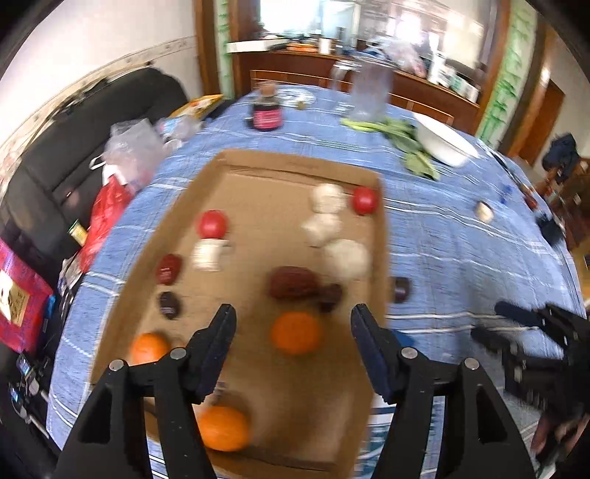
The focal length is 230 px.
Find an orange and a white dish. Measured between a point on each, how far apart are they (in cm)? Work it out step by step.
Orange: at (295, 333), depth ~ 15.0 cm
White dish: at (439, 138), depth ~ 30.0 cm
Difference across the image ~ 35.4 cm
Depth difference = 30.0 - 15.0 = 15.0 cm
Distance = sqrt(difference across the image**2 + depth difference**2) = sqrt(35.4**2 + 15.0**2) = 38.4 cm
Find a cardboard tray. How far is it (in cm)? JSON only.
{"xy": [306, 406], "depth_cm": 14.0}
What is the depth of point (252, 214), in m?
0.245
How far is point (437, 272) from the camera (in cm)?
21.2
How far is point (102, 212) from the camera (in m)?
0.441
